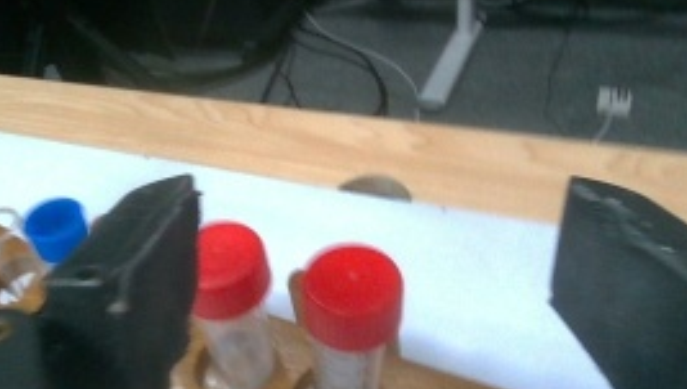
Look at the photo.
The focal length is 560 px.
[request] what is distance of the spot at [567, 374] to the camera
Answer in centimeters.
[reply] approx. 23.3 cm
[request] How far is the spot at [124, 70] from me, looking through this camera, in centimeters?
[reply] approx. 152.4 cm
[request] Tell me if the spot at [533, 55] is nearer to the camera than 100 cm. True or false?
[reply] false
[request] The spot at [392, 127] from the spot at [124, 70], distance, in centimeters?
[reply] approx. 133.0 cm
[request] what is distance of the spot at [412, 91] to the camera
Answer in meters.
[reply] approx. 1.531 m
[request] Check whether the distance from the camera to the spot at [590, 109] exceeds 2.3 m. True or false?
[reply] false
